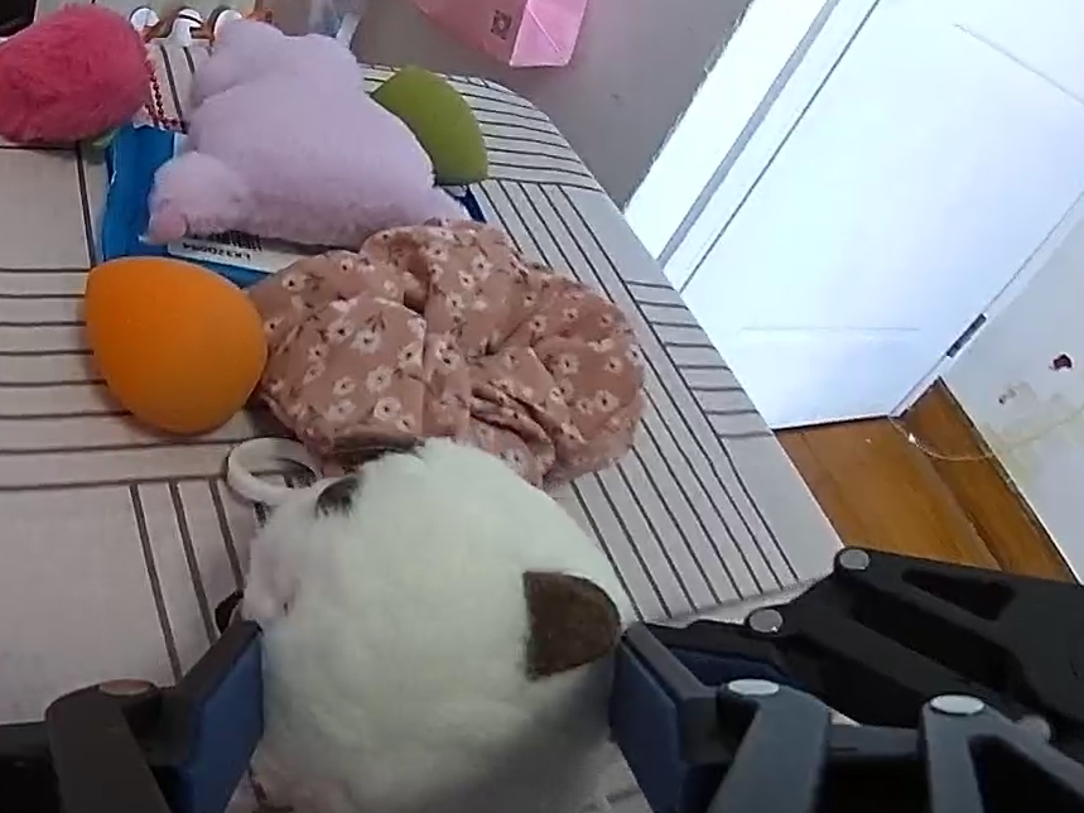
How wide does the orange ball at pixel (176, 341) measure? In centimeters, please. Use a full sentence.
The estimated width of the orange ball at pixel (176, 341) is 4.4cm.
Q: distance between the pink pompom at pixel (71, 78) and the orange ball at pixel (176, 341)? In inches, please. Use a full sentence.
The distance separating the pink pompom at pixel (71, 78) and the orange ball at pixel (176, 341) is roughly 4.5in.
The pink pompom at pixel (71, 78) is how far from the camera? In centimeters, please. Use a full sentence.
The estimated depth of the pink pompom at pixel (71, 78) from the camera is 26.5cm.
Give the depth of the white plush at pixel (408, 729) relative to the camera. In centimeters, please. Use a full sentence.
The range from the camera to the white plush at pixel (408, 729) is 14.2cm.
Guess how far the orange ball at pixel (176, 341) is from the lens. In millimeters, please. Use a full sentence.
The z-distance from the camera to the orange ball at pixel (176, 341) is 217mm.
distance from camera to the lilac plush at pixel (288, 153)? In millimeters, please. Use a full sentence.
The distance between the lens and the lilac plush at pixel (288, 153) is 254mm.
